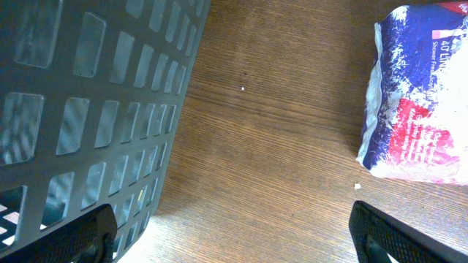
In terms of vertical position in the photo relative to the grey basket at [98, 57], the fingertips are further down.
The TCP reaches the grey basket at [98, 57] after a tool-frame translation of 6.4 cm to the left, 5.5 cm up and 4.5 cm forward.
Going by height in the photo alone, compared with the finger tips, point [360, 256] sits lower.
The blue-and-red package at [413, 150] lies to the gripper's right.
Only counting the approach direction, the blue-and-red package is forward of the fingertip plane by 7.9 cm.
